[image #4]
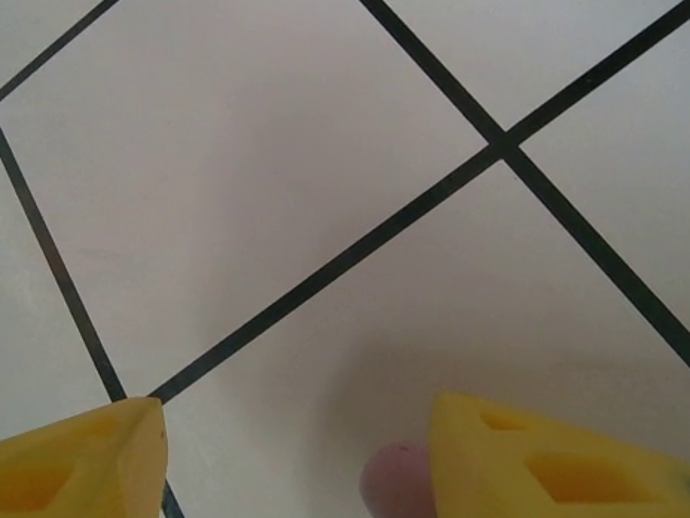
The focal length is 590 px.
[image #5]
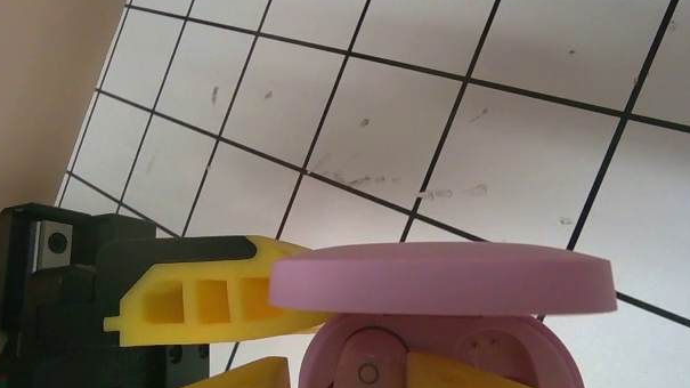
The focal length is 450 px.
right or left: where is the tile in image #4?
left

